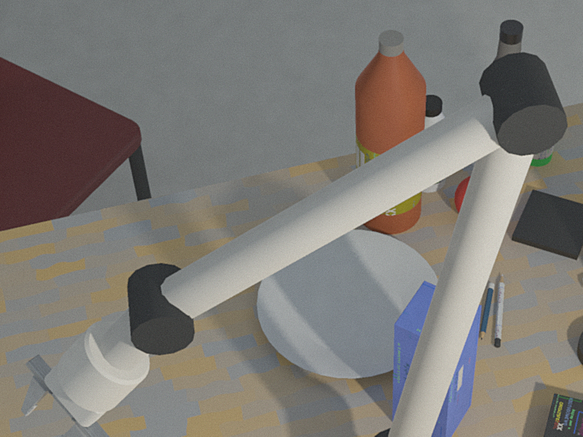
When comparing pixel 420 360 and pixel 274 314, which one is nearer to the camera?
pixel 420 360

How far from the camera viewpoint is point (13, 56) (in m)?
3.19

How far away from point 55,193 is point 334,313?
795 mm

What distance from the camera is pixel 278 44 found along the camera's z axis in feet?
10.41

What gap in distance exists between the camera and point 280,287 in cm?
166.3

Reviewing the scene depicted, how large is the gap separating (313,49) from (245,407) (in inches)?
67.84

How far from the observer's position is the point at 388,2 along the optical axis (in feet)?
10.69

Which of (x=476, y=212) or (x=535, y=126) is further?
(x=476, y=212)

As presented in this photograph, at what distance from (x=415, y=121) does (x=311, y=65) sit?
1562 mm

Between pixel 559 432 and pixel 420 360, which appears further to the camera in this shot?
pixel 559 432

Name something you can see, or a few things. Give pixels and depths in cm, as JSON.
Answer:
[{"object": "tile", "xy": [551, 225], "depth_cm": 171.3}, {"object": "plate", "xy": [342, 304], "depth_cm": 165.2}]

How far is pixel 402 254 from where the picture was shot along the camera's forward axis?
5.521ft

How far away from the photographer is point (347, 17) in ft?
10.59

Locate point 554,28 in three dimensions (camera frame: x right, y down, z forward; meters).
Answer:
(0.650, -0.470, 3.165)

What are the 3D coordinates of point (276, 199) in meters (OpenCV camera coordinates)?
(-0.021, -0.026, 1.779)

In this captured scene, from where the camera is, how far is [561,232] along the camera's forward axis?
170.4 centimetres

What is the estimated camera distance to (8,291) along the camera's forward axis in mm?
1697

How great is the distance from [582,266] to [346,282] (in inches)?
12.19
